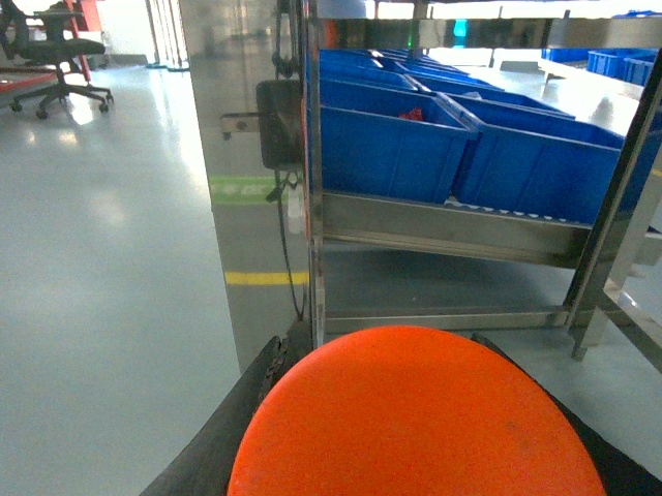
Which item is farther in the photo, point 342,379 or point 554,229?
point 554,229

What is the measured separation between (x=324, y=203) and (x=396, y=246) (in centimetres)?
18.7

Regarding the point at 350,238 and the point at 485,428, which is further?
the point at 350,238

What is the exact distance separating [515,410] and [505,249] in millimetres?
906

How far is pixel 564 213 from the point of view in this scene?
3.075 feet

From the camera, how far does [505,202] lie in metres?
0.90

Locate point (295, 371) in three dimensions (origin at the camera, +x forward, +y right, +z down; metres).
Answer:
(0.067, -0.007, 0.019)

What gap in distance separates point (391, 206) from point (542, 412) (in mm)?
774

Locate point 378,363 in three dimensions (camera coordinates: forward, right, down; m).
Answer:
(0.065, 0.006, 0.017)

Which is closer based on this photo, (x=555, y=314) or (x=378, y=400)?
(x=378, y=400)

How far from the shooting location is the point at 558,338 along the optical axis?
0.98 meters

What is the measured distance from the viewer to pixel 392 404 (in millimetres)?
62

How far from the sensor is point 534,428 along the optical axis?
64 millimetres

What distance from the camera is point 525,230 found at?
884mm

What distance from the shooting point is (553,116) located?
1143 mm

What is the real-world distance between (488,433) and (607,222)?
89.4cm

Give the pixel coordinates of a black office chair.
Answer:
(57,62)

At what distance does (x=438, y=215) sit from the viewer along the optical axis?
847 mm
